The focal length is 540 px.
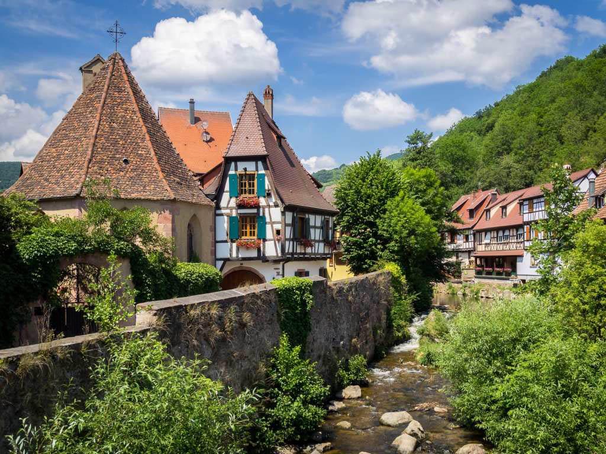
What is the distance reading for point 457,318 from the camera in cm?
1552

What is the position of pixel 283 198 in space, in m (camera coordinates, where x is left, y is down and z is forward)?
(0.99, -1.48, 27.72)

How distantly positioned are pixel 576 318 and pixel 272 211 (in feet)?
55.3

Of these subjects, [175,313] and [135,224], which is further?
[135,224]

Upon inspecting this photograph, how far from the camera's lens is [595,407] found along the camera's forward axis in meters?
10.5

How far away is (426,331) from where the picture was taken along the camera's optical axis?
26062 millimetres

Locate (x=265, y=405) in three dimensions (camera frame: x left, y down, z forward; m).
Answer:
(0.88, 4.21, 12.66)

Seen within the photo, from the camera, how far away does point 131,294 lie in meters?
8.66

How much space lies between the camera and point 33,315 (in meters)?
13.6

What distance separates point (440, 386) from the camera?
18625mm

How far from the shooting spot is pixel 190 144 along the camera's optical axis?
33781mm

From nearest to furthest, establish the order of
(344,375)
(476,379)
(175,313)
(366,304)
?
1. (175,313)
2. (476,379)
3. (344,375)
4. (366,304)

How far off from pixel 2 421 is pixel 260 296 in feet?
24.4

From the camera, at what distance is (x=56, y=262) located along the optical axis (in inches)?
545

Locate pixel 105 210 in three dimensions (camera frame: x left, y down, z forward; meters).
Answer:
(5.67, -0.47, 15.44)

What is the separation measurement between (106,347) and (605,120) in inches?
2937

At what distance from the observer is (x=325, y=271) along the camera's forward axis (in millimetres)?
32438

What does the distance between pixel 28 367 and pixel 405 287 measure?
82.2ft

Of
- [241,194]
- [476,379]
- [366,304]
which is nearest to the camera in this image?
[476,379]

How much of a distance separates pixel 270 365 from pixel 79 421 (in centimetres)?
750

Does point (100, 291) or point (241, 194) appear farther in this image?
point (241, 194)

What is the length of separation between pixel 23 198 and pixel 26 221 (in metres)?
1.45

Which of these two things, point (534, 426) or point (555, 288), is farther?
point (555, 288)
